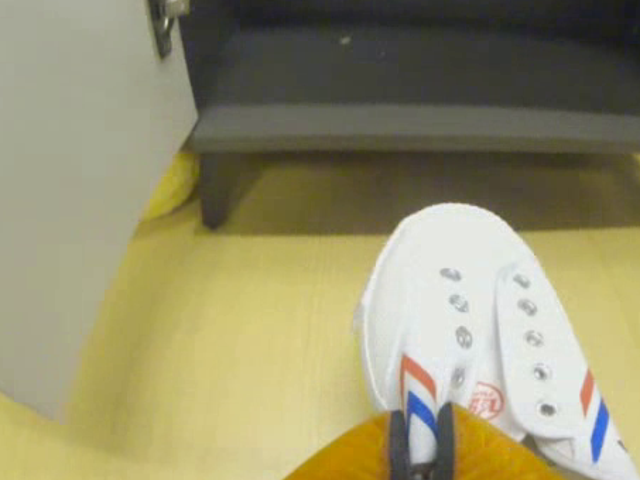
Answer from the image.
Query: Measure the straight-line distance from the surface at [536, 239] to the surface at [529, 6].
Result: 30.4 centimeters
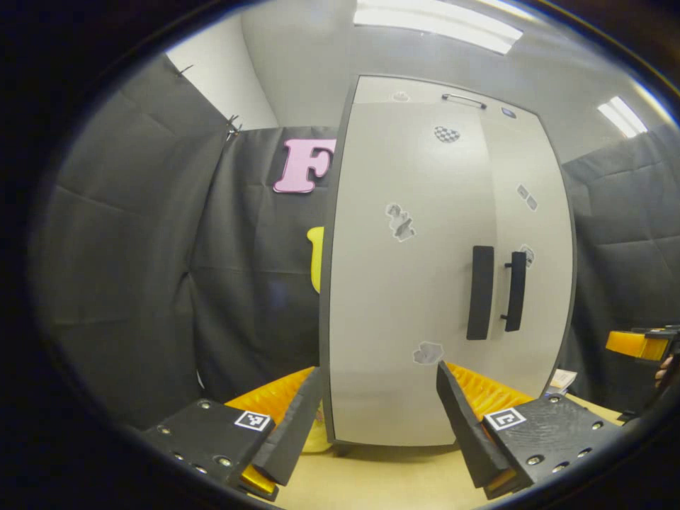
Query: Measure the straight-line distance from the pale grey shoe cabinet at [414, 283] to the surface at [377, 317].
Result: 8.7 centimeters
